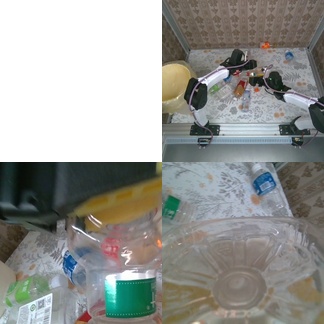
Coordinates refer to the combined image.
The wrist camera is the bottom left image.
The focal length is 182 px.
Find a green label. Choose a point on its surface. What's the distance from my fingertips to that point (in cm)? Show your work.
Where the fingertips would meet: pixel (88, 322), depth ≈ 9.3 cm
Green label: pixel (129, 296), depth ≈ 9.4 cm
Ahead = object depth - fingertip depth = 9.4 - 9.3 = 0.1 cm
Right of the fingertips ≈ 2.1 cm
Down from the fingertips ≈ -1.4 cm
Distance = sqrt(ahead^2 + right^2 + down^2) = sqrt(0.1^2 + 2.1^2 + (-1.4)^2) = 2.5 cm
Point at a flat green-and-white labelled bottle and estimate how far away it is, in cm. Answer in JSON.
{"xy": [29, 314], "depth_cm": 31.8}
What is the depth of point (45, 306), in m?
0.305
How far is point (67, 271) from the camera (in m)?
0.327
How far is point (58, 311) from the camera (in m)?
0.280
